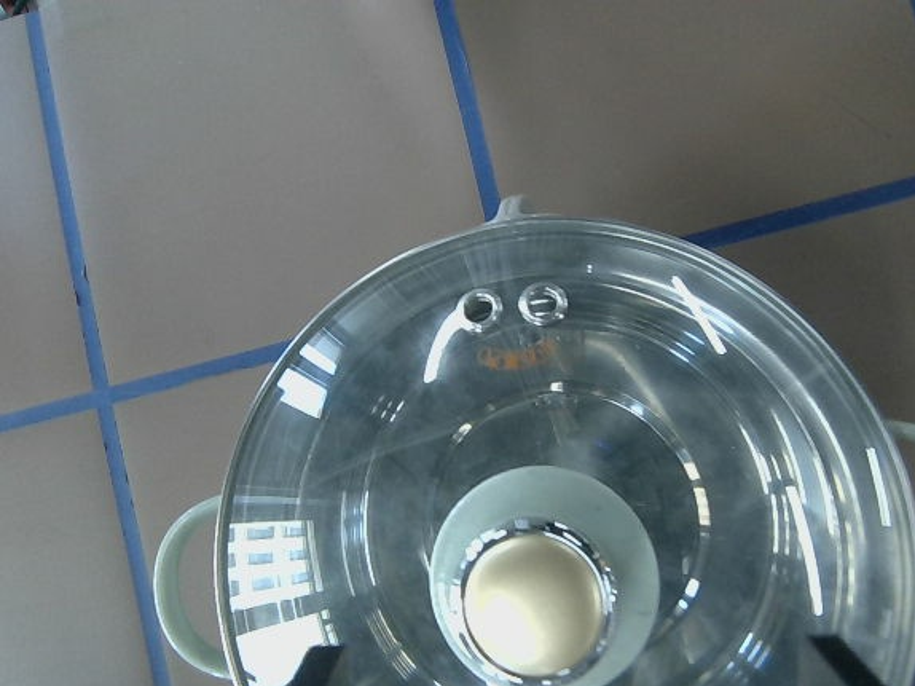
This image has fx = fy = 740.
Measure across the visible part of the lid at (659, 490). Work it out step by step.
Physical size ≈ 23.9 cm
Edges: (225, 490), (907, 490)
Size in pixels = 907 − 225 = 682 px
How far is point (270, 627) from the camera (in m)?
0.273
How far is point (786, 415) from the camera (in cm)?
26.6
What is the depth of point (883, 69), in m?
0.378
